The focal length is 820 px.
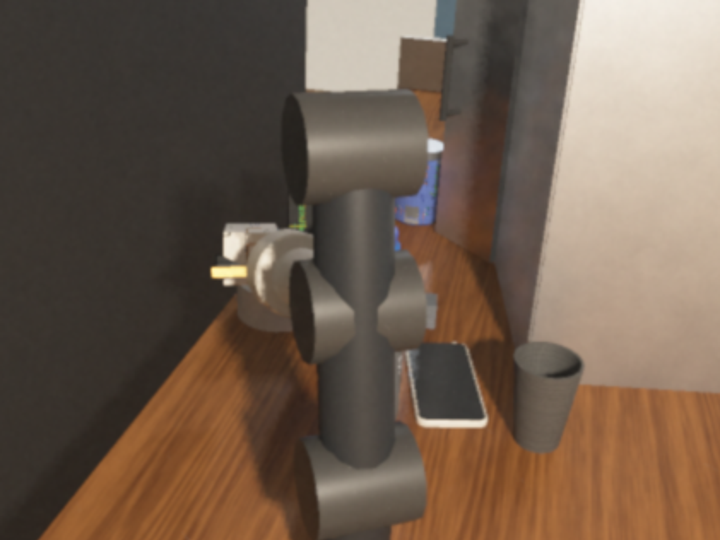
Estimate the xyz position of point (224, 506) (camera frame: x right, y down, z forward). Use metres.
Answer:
(-0.118, 0.207, 0.724)

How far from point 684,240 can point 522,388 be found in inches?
9.22

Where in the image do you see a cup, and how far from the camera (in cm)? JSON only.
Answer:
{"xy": [542, 395], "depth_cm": 77.0}

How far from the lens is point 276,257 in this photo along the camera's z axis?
2.162ft

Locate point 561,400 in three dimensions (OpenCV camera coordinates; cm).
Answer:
(19.0, 12.3, 77.4)

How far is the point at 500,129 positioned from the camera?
1096mm

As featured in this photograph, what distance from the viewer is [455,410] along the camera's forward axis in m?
0.85

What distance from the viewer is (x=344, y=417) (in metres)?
0.52

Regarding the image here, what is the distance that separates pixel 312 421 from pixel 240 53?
103.6 centimetres

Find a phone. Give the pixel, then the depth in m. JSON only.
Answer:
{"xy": [445, 387], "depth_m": 0.887}

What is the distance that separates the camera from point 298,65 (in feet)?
6.77

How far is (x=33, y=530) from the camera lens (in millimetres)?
1168

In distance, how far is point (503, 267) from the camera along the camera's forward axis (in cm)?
109.9

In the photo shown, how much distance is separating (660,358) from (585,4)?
396 mm

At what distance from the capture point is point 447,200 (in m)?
1.23
